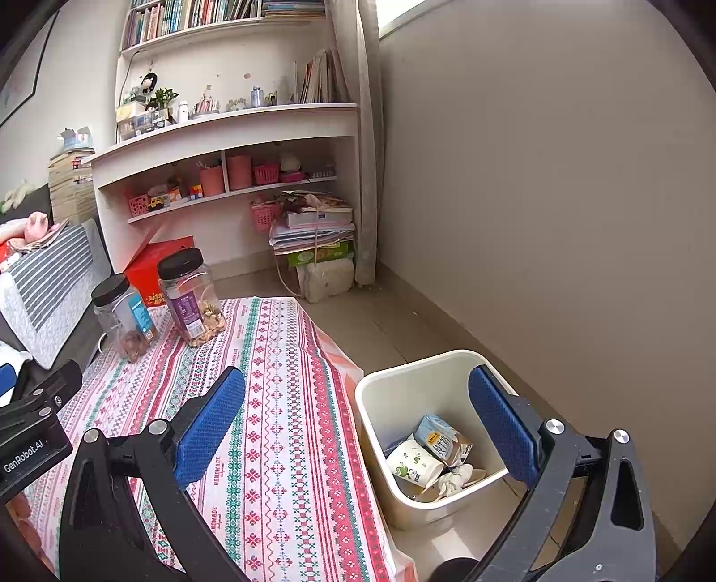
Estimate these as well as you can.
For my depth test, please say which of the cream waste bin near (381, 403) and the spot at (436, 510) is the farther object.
cream waste bin near (381, 403)

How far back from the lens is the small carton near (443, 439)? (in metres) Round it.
0.42

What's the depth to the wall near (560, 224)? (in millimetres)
425

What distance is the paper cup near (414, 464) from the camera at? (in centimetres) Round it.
38

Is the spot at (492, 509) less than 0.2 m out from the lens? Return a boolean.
false

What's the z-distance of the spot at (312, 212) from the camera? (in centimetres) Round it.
98

